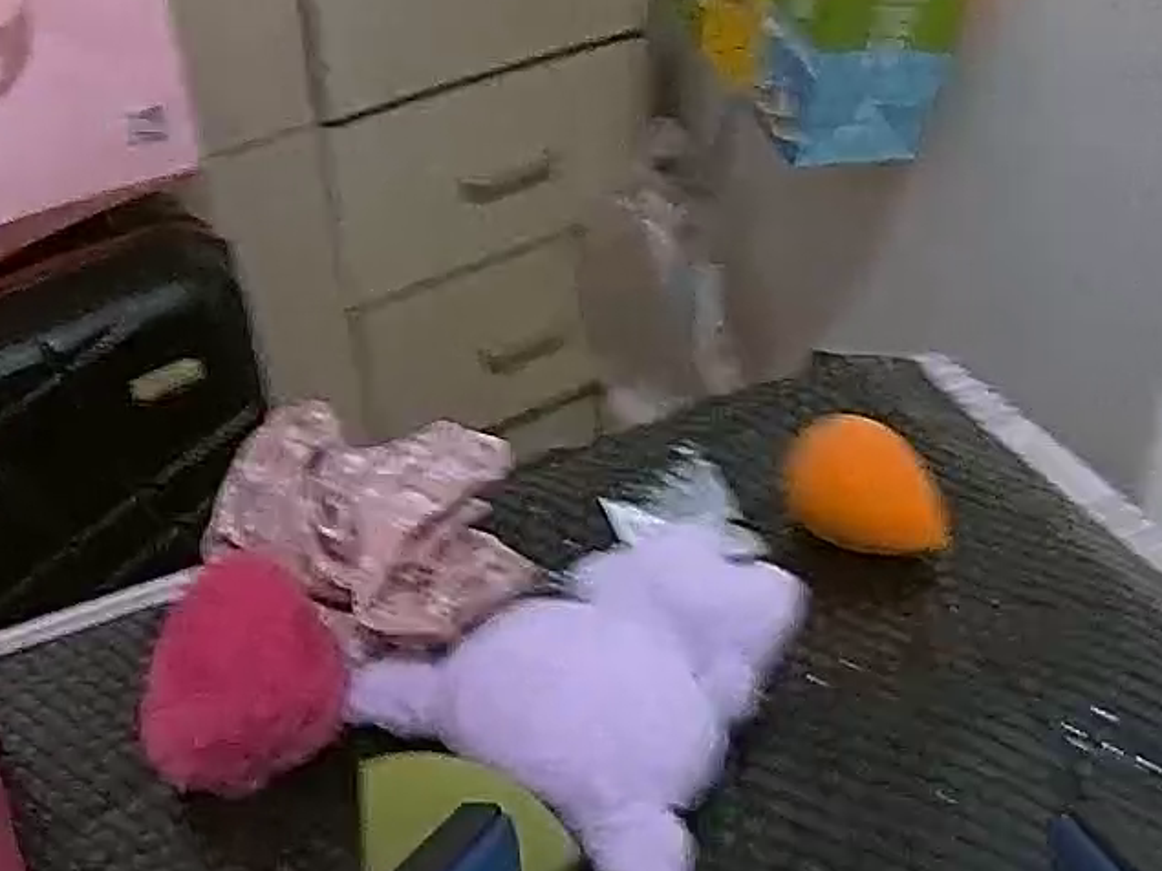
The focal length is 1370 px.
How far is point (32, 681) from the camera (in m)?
0.379
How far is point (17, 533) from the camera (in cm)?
83.2
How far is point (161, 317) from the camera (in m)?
0.846
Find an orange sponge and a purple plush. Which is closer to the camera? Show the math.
Orange sponge: pixel (860, 485), depth ≈ 41.7 cm
Purple plush: pixel (606, 699), depth ≈ 33.6 cm
Comparison: 33.6 < 41.7
Closer: purple plush
